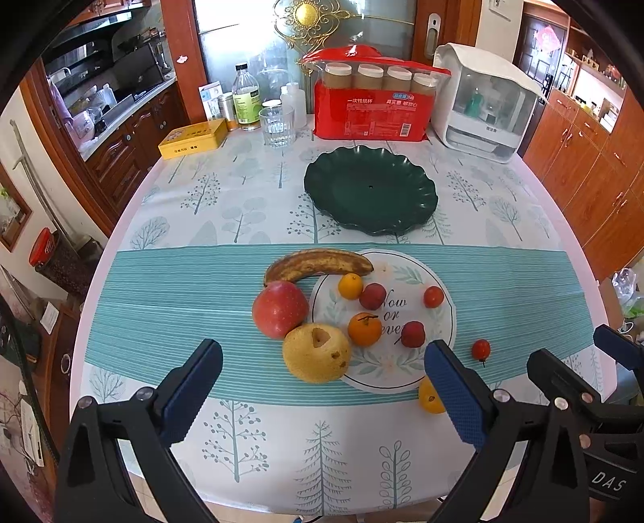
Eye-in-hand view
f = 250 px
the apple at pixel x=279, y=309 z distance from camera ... 253 mm
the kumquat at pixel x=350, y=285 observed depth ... 299 mm
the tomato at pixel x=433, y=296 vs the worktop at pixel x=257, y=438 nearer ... the worktop
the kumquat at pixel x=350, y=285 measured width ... 31 mm
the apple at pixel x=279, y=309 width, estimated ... 64 mm
